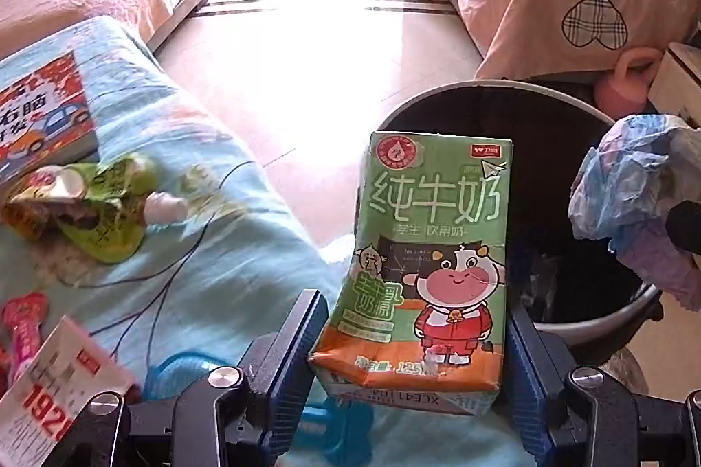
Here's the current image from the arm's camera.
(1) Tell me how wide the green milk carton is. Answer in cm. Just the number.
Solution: 4.1
